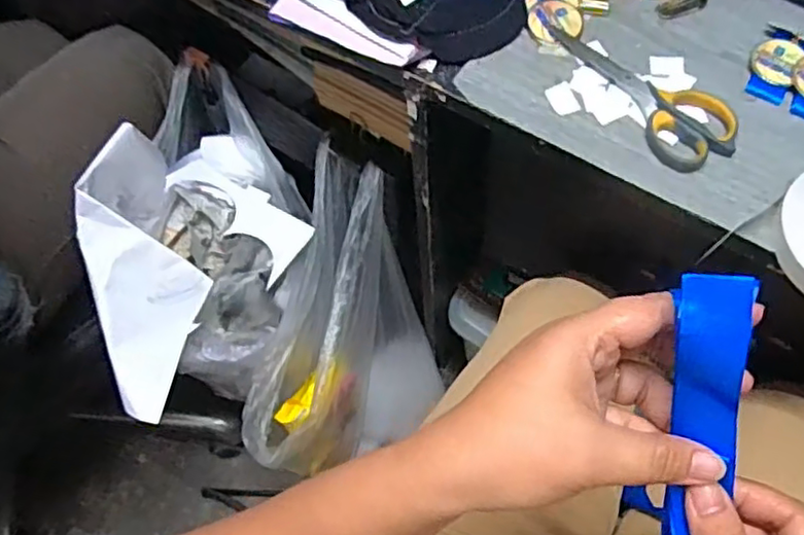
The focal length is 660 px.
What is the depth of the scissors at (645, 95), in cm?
48.4
